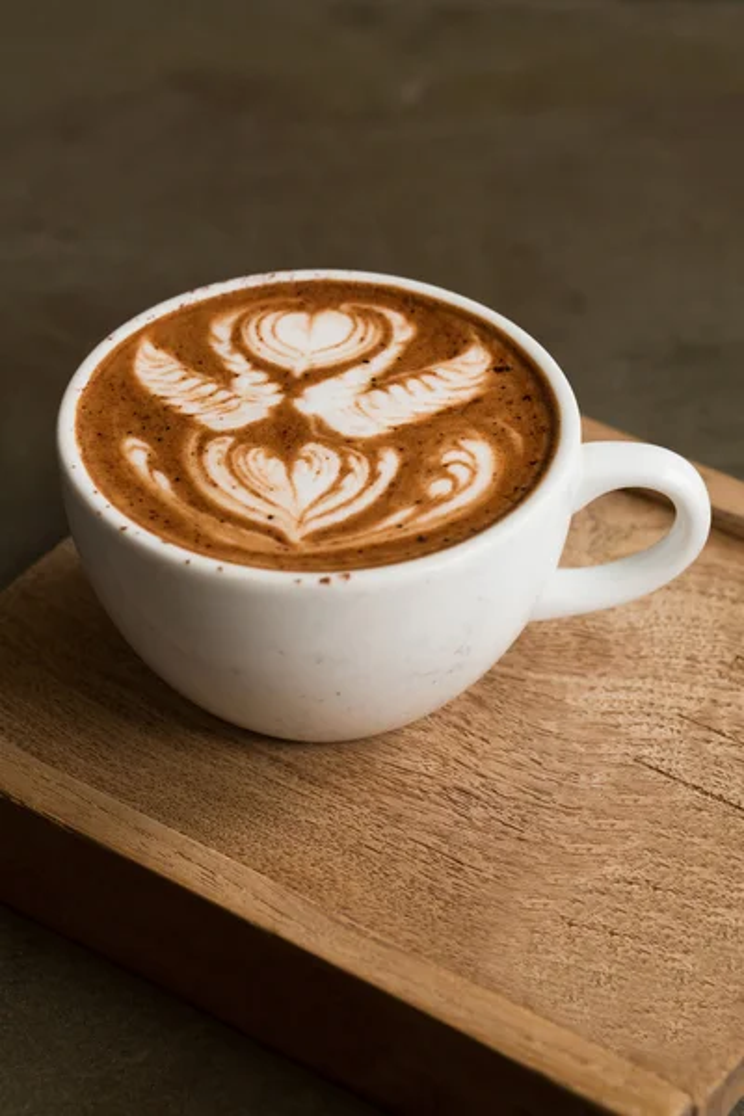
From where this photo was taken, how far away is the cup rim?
about 19.6in
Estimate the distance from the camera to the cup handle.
about 21.4in
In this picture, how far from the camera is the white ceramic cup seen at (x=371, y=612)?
about 19.7in
